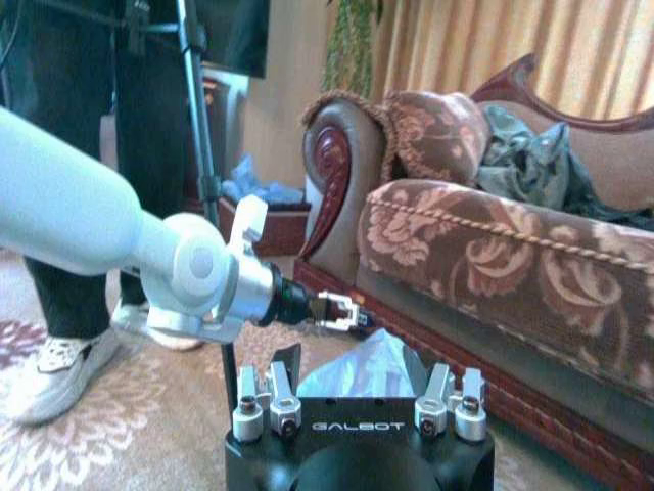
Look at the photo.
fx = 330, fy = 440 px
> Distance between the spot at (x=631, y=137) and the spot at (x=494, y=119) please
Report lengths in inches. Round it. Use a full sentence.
In the real scene, the spot at (x=631, y=137) and the spot at (x=494, y=119) are separated by 19in, point to point.
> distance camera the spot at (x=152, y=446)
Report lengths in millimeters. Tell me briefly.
From the lens, the spot at (x=152, y=446) is about 682mm away.
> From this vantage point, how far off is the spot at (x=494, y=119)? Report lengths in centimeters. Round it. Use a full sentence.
In this image, the depth of the spot at (x=494, y=119) is roughly 145cm.
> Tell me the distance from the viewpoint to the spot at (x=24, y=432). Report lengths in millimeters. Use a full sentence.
From the viewpoint of this photo, the spot at (x=24, y=432) is 654mm away.
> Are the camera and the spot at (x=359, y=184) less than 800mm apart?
nope
